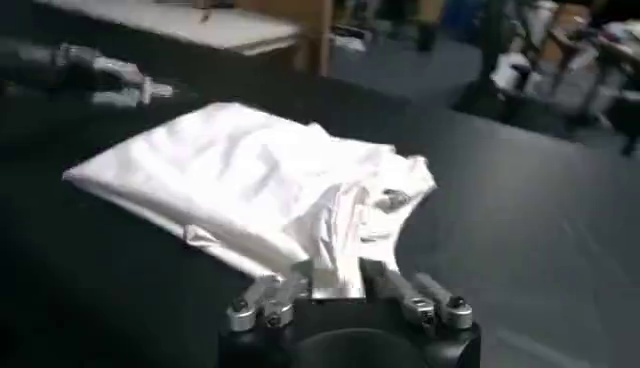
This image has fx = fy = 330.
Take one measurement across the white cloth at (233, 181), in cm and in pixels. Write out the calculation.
Actual size ≈ 29.6 cm
Edge pixels: (120, 143), (397, 236)
Size in the image = √((397 - 120)² + (236 - 143)²) = 292 px
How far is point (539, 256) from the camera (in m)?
0.309
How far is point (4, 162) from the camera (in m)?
0.346
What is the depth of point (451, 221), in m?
0.340
